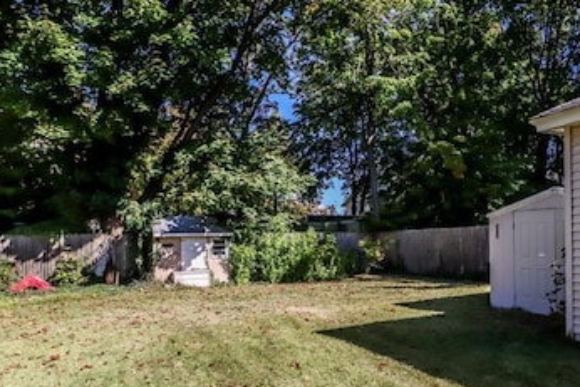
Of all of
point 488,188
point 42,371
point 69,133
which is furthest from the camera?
point 488,188

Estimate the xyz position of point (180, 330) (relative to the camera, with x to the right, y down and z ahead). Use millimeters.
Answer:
(-1673, 2180, 8356)

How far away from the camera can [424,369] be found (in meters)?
5.26

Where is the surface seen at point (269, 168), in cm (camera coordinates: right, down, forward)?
(-54, -72, 1649)

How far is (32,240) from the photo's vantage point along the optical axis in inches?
658

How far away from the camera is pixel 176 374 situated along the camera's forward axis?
581 centimetres

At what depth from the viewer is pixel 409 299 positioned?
1105 cm

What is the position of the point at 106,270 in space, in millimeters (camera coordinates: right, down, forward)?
(-5297, 2366, 16377)

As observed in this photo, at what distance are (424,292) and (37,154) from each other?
12.0 meters

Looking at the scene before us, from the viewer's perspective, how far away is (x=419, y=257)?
18.1m

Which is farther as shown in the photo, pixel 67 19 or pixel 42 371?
pixel 67 19

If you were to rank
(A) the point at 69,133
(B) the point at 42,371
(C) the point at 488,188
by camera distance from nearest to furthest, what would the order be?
1. (B) the point at 42,371
2. (A) the point at 69,133
3. (C) the point at 488,188

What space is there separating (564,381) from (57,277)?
48.7ft

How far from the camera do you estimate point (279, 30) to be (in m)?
16.7

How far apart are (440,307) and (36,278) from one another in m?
10.8

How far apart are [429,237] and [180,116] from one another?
934cm

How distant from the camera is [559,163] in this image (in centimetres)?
2188

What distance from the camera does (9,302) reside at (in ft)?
40.2

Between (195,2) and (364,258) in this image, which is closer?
(195,2)

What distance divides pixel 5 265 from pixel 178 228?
14.1ft

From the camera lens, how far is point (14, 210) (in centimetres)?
2000

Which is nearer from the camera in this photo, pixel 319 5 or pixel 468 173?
pixel 319 5

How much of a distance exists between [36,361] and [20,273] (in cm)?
1066
